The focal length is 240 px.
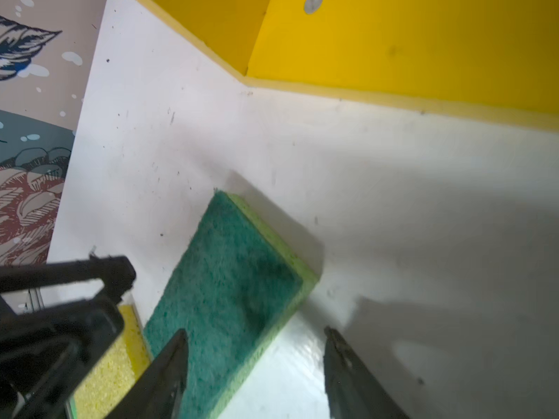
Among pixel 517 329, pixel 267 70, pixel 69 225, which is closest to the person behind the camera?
pixel 517 329

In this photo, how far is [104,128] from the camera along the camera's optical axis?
28.5 cm

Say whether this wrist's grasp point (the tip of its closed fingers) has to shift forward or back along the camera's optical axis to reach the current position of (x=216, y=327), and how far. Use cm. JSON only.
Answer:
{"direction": "forward", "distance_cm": 2.7}

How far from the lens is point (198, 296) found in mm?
132

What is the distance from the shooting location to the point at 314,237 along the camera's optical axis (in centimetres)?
11.8

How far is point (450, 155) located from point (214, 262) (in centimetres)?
11.4

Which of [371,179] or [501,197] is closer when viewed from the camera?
[501,197]

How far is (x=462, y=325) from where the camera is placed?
87 mm

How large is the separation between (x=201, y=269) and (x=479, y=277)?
122 millimetres

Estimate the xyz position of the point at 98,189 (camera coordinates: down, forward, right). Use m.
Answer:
(-0.024, 0.276, -0.231)

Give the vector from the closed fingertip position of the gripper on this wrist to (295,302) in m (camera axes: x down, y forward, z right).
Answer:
(-0.011, 0.013, 0.016)

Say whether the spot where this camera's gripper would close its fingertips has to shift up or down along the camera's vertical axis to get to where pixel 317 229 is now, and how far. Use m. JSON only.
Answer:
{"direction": "up", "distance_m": 0.040}

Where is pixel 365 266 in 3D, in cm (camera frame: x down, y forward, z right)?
(2.2, 10.5, 3.6)

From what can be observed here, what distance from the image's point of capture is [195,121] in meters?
0.18

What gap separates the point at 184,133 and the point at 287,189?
11.1 cm

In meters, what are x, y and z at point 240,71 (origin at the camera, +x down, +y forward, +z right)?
(-0.075, 0.134, -0.023)

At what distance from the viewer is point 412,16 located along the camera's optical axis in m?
0.09

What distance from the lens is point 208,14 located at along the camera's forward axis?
11.1cm

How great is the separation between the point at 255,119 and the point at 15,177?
0.49 metres

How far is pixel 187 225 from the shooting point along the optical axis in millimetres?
172

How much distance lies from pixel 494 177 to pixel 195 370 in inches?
6.16

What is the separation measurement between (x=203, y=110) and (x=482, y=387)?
0.647 ft

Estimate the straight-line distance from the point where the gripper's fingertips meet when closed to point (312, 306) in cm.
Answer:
3.2

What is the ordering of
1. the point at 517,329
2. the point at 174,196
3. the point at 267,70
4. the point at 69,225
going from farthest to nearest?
the point at 69,225
the point at 174,196
the point at 267,70
the point at 517,329

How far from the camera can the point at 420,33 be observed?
9.1 centimetres

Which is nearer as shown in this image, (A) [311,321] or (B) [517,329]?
(B) [517,329]

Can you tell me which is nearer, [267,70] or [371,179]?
[371,179]
